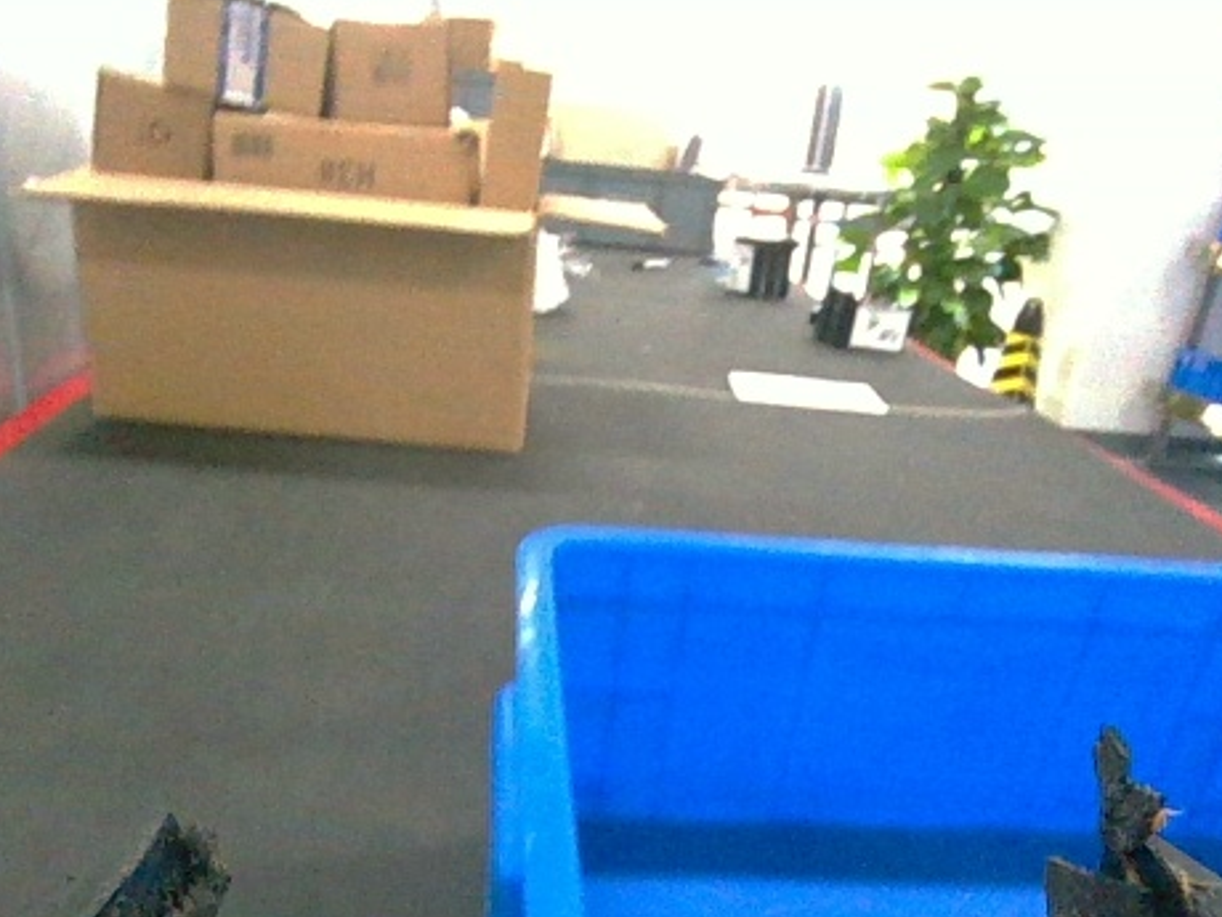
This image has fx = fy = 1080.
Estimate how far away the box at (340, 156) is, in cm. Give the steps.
Real size ≈ 25.7 cm
Opposite edges: (214, 146), (476, 168)
Apparent size = √((476 − 214)² + (168 − 146)²) = 263 px
Depth = focal length × real size ÷ apparent size = 1080 × 25.7 ÷ 263 = 105.5 cm
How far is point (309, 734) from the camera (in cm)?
64.0
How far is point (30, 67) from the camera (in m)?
1.128
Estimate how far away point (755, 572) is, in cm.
50.0
